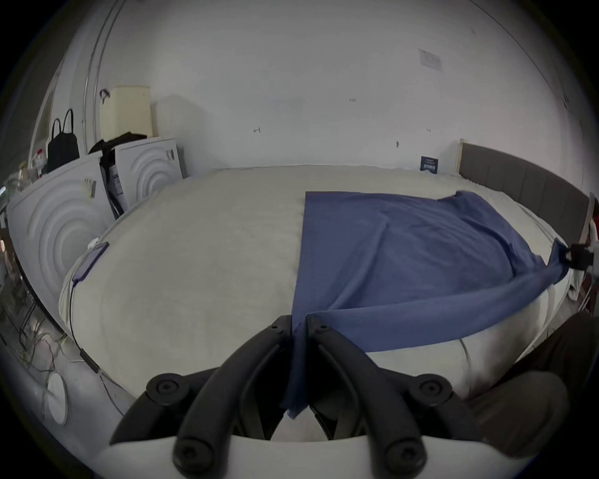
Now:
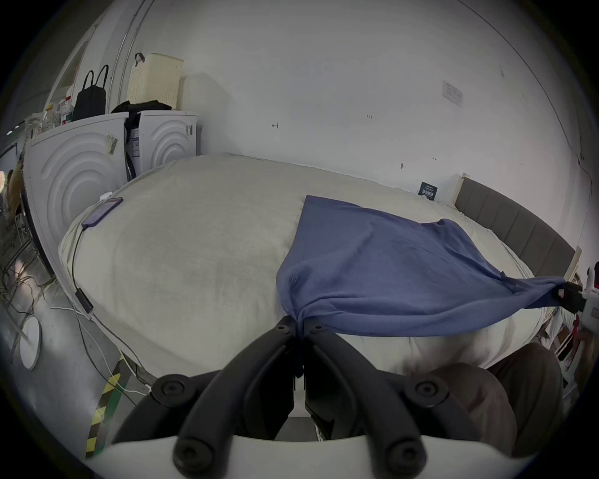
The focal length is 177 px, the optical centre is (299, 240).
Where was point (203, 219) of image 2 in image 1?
[185, 253]
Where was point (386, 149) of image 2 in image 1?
[377, 130]
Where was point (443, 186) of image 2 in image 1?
[443, 156]
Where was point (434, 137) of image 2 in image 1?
[423, 107]
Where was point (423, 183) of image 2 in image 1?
[423, 158]
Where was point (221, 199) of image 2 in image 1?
[206, 223]
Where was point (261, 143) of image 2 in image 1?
[247, 151]
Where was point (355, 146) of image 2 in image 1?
[344, 133]
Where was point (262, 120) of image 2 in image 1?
[242, 128]
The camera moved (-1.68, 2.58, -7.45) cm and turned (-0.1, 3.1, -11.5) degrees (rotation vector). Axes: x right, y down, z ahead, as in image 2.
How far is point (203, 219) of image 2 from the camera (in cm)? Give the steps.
Same point in image 1: (185, 253)
Lens distortion: too large to triangulate
Estimated depth ≈ 34.6 cm
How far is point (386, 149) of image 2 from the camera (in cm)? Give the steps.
Same point in image 1: (377, 130)
Lens distortion: too large to triangulate
Estimated depth ≈ 110.2 cm
